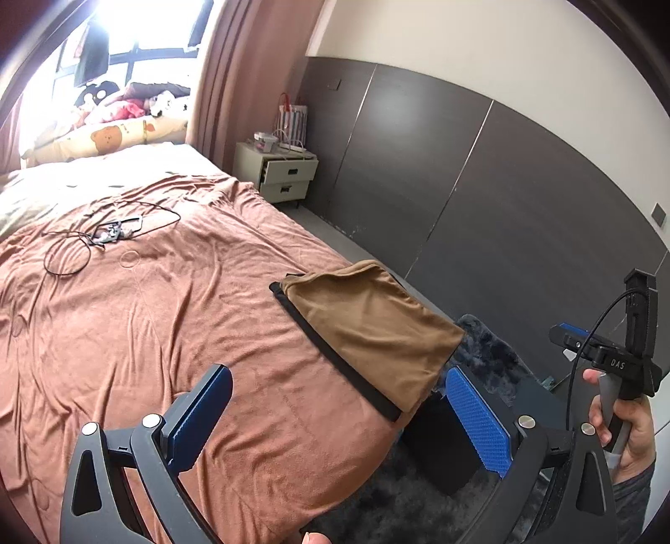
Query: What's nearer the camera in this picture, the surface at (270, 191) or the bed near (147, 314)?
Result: Pretty sure it's the bed near (147, 314).
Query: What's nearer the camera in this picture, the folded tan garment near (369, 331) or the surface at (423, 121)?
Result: Pretty sure it's the folded tan garment near (369, 331).
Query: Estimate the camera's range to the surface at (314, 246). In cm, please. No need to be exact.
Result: Its depth is about 70 centimetres.
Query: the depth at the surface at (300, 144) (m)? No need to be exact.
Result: 1.48 metres or so.
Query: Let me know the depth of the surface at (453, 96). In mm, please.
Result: Close to 869 millimetres.
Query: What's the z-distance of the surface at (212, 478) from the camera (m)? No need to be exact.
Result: Roughly 0.24 metres.
